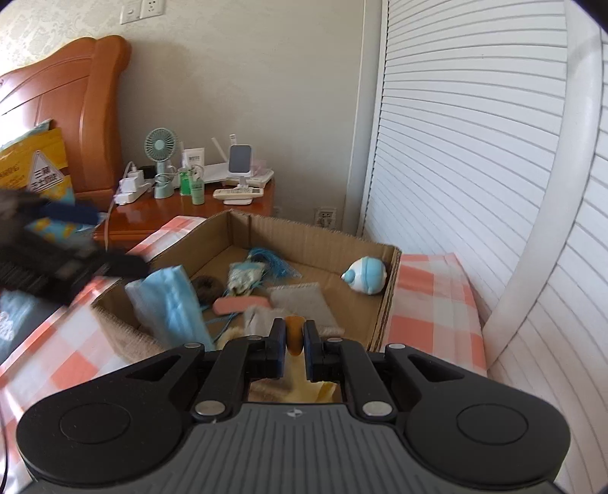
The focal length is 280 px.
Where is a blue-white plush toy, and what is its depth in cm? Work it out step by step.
Position in the image: (366, 276)
Opposite edges: (354, 290), (382, 262)
Size in pixels = √((382 - 354)² + (290 - 262)²) = 40 px
Actual size ≈ 4.8 cm
Depth = focal length · actual size / size in pixels = 280 · 4.8 / 40 = 33.6 cm
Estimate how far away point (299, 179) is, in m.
1.004
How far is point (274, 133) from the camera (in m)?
0.903
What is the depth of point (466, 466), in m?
0.034
